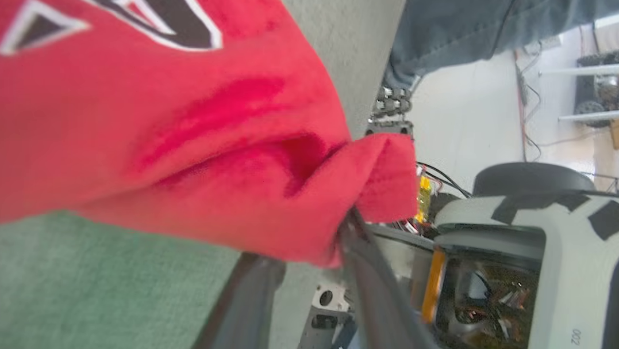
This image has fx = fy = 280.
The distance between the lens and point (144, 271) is 4.8 inches.
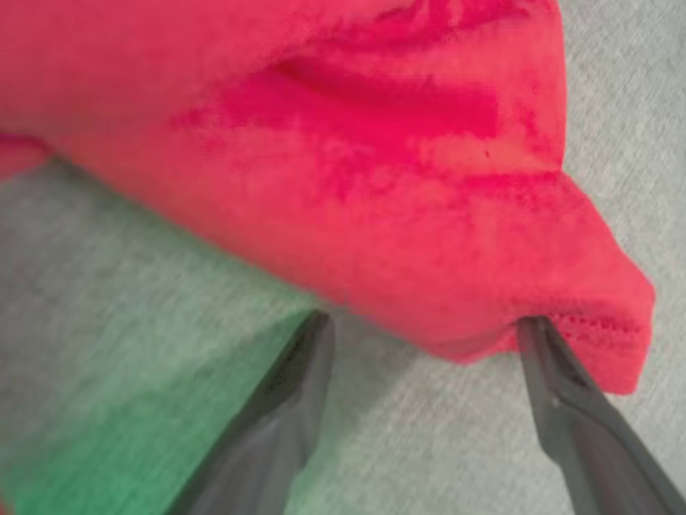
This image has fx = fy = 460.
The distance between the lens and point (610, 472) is 2.4 inches.
